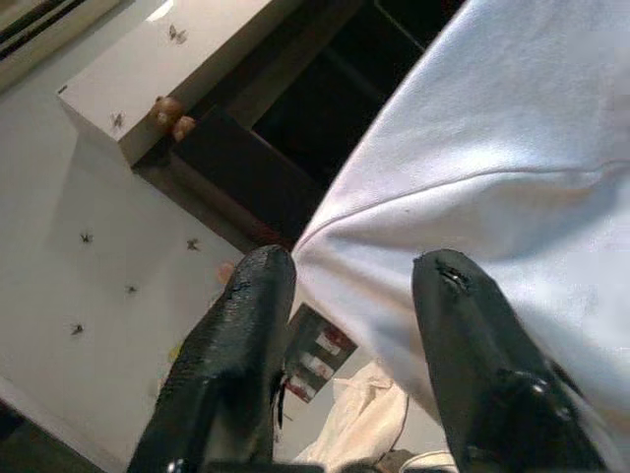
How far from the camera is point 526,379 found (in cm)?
6.0

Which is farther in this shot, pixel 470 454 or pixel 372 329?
pixel 372 329

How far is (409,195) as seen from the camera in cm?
11.0

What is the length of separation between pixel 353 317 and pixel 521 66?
82 mm

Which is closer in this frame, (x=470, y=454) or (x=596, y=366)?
(x=470, y=454)

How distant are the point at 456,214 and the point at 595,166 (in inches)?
1.49

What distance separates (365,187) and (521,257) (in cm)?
4.7

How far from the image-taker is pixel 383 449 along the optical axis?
520mm

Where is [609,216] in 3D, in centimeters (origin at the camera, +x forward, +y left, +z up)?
(10.5, -7.8, 0.6)

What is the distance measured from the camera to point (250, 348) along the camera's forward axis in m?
0.06

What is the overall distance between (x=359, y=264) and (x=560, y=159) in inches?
2.37

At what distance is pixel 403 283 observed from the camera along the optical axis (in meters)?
0.11

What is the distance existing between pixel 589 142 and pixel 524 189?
0.02m

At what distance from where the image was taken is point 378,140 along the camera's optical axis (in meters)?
0.11

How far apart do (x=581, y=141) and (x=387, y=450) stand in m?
0.52

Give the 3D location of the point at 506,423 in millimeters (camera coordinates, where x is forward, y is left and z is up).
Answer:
(62, -30, -29)

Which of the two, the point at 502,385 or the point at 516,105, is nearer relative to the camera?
the point at 502,385

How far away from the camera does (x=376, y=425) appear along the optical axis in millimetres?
559

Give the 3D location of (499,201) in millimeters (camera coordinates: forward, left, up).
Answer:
(106, -49, 9)

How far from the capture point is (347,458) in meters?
0.52

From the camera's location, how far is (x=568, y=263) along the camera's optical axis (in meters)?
0.11
